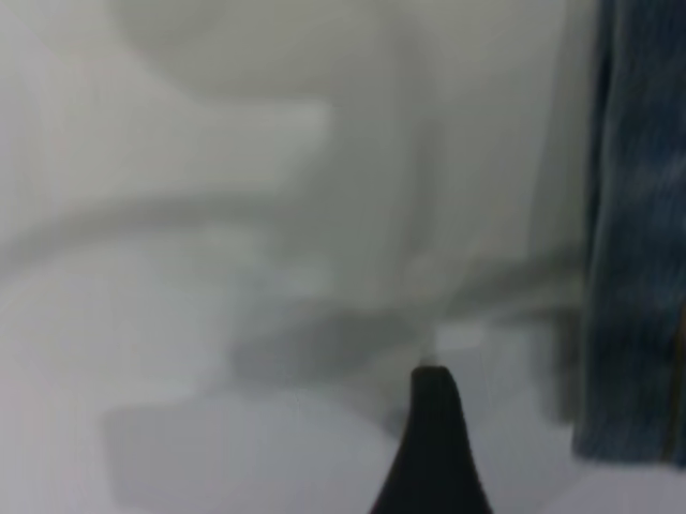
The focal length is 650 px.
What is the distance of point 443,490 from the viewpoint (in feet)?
0.280

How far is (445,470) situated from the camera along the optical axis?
90 millimetres

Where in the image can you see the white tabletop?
(214, 161)

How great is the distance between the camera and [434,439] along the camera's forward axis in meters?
0.098

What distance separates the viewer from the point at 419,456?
0.308 feet

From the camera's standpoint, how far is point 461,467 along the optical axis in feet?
0.301
